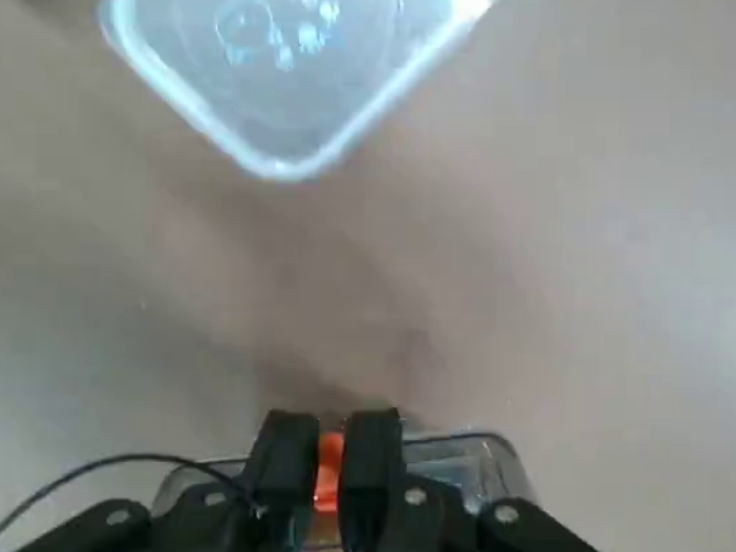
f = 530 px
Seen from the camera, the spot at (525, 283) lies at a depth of 10.9 inches.
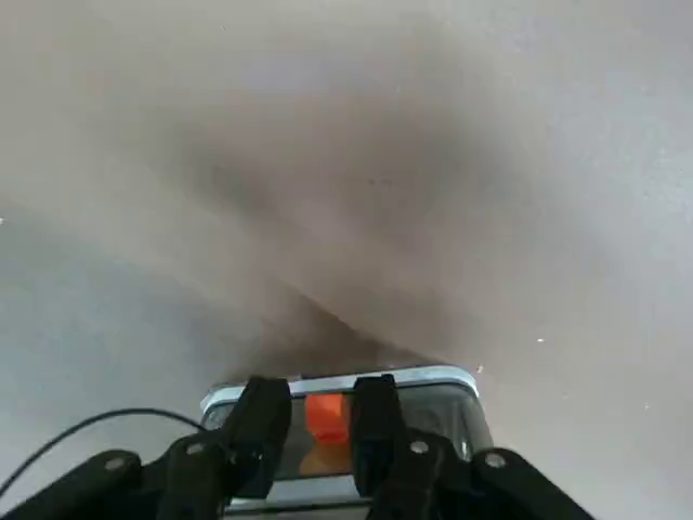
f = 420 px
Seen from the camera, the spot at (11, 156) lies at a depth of 5.5 inches.
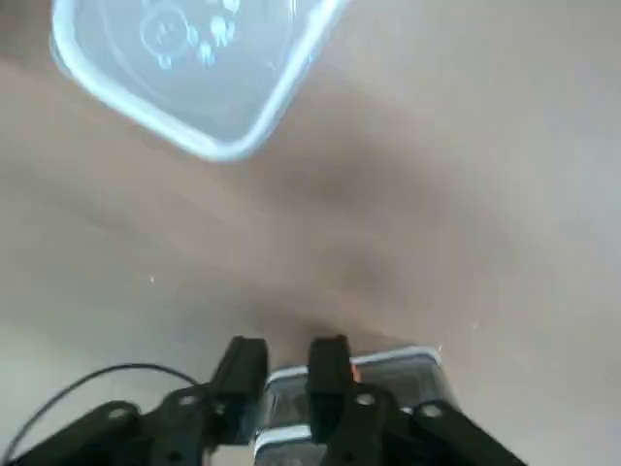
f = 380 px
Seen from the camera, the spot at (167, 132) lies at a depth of 7.9 inches.
